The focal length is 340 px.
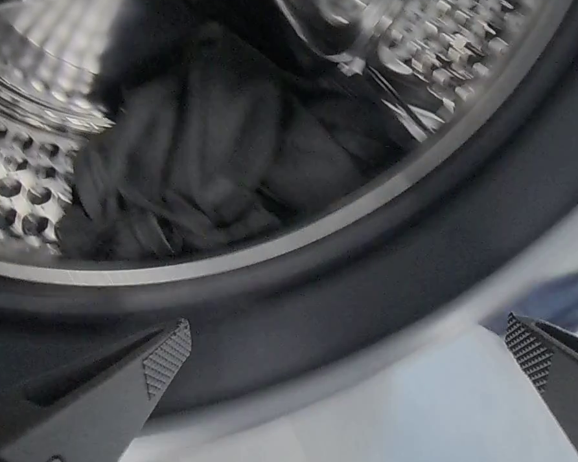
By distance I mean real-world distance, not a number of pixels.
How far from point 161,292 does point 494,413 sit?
22.81 inches

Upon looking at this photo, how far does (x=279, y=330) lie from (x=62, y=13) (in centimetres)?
29.3

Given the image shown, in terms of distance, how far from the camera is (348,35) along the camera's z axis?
33.5 cm

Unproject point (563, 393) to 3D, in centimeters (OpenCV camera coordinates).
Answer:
(6.6, 4.5, 6.6)

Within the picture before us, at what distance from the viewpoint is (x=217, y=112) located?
0.179m

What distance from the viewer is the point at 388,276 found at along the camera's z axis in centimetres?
17.0

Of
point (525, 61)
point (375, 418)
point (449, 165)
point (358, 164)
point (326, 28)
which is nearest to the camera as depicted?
point (525, 61)

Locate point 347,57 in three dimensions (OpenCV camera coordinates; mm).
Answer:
(65, -200, 352)

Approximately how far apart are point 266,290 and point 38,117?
0.297 meters

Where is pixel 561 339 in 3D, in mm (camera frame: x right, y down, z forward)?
(70, 33, 72)

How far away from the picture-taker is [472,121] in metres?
0.154

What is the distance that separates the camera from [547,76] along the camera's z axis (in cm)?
11.3

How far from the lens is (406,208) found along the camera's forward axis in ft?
0.584

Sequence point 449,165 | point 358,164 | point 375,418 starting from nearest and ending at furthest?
point 449,165
point 358,164
point 375,418

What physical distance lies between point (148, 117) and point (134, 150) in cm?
2.0

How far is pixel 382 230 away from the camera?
0.182 metres

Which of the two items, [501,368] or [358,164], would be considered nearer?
[358,164]

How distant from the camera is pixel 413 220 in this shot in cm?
17.6

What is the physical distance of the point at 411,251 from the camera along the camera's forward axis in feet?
0.557

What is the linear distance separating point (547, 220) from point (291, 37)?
0.287 metres

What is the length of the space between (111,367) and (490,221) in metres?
0.159

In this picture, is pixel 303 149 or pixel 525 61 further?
pixel 303 149

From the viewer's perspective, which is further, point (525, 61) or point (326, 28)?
point (326, 28)
